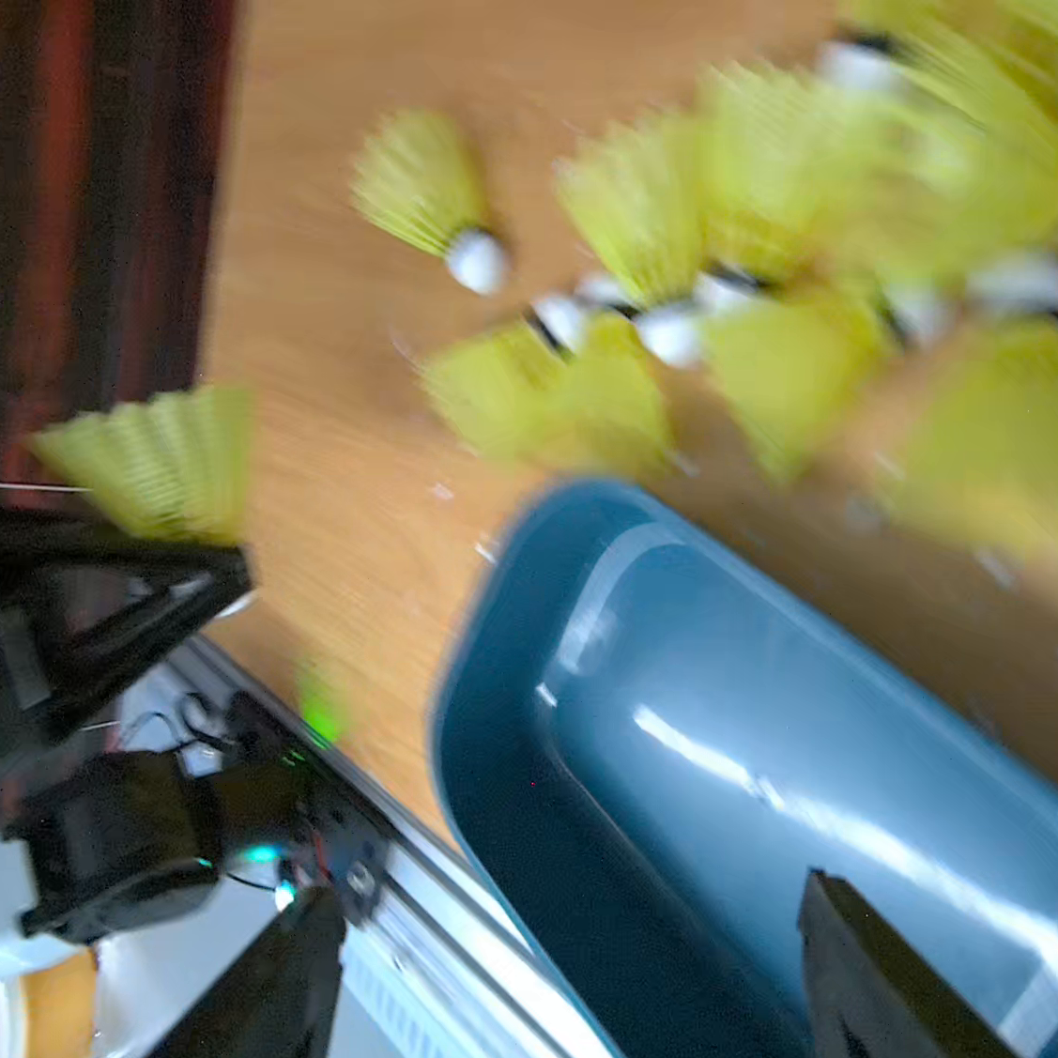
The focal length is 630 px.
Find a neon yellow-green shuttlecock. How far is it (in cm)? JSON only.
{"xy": [1010, 475], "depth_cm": 17.3}
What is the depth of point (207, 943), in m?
0.529
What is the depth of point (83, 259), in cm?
52.5
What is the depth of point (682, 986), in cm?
25.0
